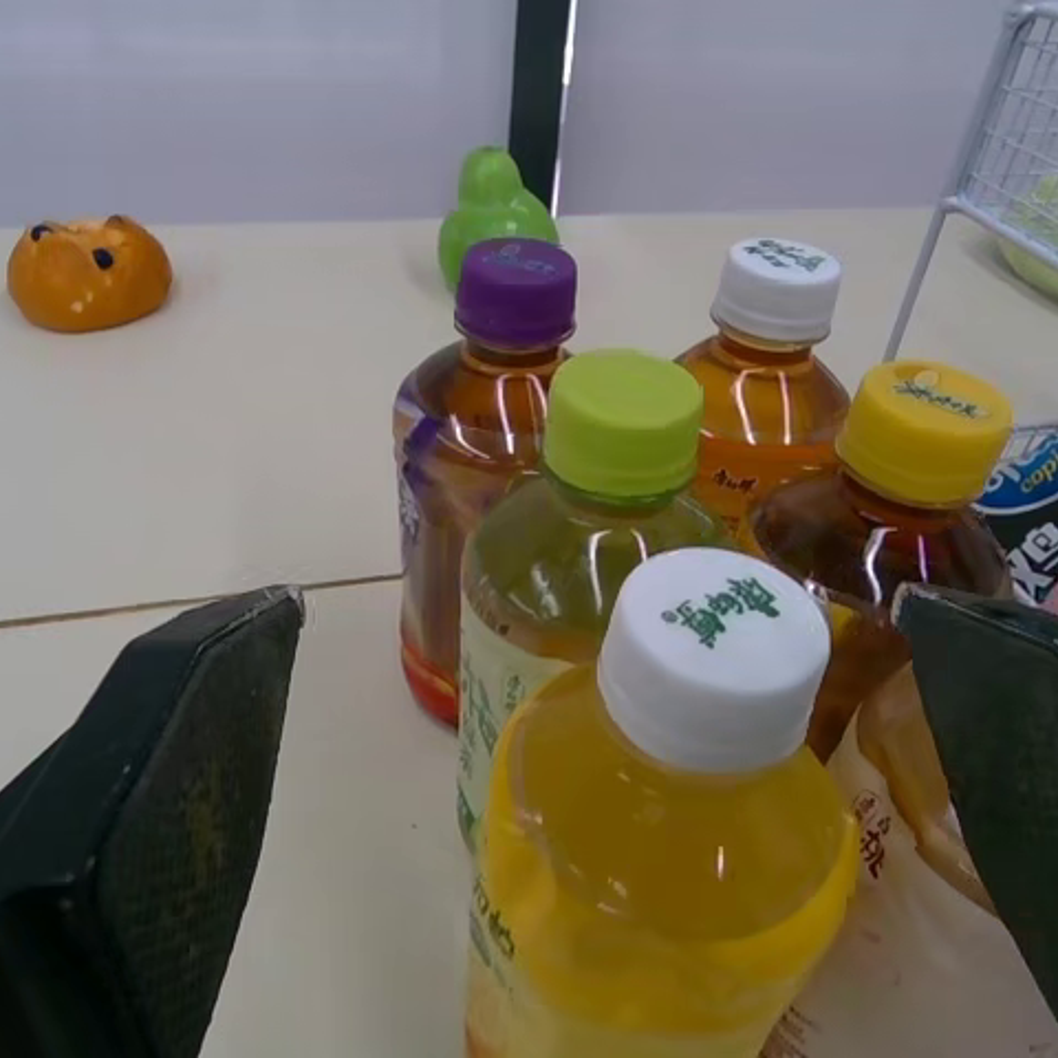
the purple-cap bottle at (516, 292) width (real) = 1.1in
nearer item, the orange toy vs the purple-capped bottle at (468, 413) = the purple-capped bottle
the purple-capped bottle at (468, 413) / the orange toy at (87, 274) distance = 13.6in
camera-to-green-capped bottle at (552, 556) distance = 6.8in
